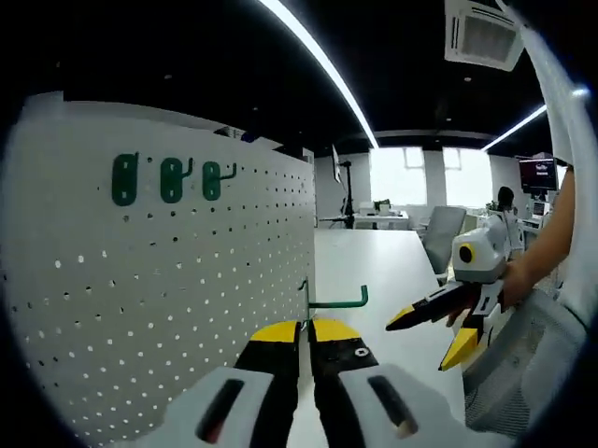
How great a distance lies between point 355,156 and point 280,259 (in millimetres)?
5491

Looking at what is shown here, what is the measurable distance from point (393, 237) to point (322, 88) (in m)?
2.705

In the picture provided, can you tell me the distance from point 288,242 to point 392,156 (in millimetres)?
5446

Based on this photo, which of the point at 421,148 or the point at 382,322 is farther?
the point at 421,148

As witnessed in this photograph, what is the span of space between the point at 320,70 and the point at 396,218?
8.751 ft

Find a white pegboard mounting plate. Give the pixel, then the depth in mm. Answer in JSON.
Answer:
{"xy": [187, 280], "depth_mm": 179}

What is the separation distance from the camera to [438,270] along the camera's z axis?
2.748 feet

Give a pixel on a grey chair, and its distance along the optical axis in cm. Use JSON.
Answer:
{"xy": [441, 229], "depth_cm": 97.2}

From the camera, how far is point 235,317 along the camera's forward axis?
241mm

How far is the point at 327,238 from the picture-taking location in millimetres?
1552

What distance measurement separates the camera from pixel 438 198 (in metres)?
4.377

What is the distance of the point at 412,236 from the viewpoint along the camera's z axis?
4.687ft

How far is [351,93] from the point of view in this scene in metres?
2.295

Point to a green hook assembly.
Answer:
[338,304]

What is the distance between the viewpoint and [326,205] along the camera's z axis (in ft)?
17.614

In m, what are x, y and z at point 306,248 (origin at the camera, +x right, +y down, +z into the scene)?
(0.012, 0.045, 0.424)

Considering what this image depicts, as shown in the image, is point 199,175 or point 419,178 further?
point 419,178

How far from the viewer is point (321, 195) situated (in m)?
5.400

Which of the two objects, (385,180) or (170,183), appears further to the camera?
(385,180)

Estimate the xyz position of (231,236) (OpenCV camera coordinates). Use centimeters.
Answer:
(-8.8, 1.1, 23.6)
